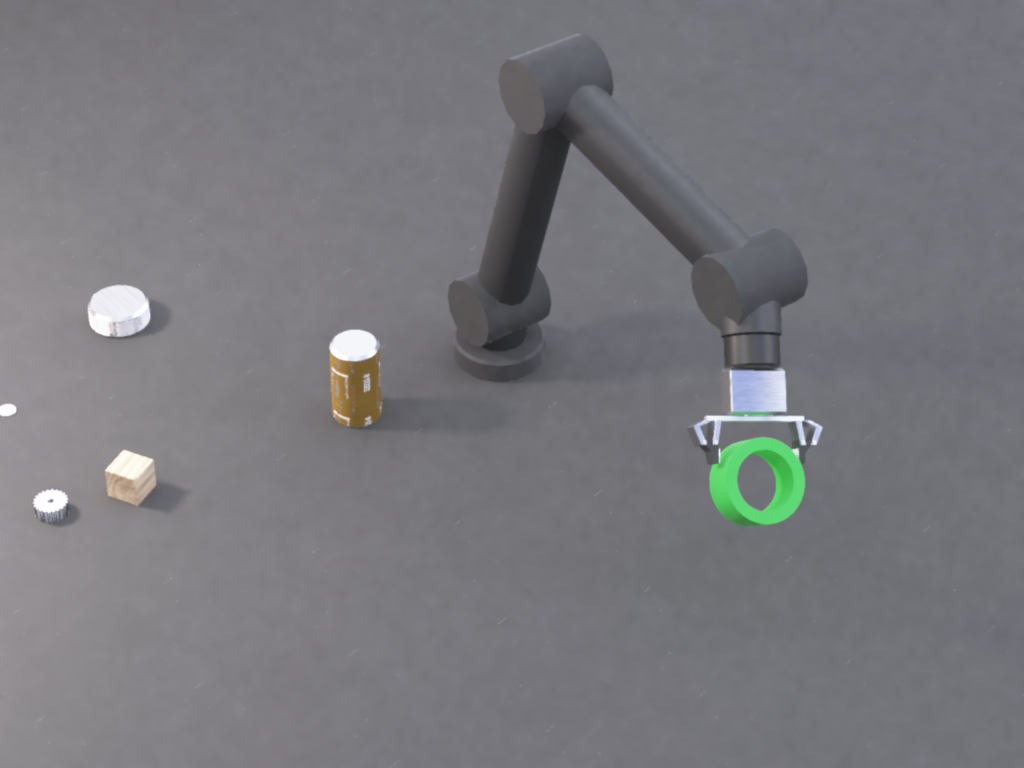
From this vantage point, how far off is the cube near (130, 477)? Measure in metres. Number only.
3.24
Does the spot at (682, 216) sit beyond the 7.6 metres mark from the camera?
nope
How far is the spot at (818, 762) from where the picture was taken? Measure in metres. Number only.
2.92
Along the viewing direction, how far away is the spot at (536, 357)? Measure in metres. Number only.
3.47
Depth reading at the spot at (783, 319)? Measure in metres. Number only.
3.58
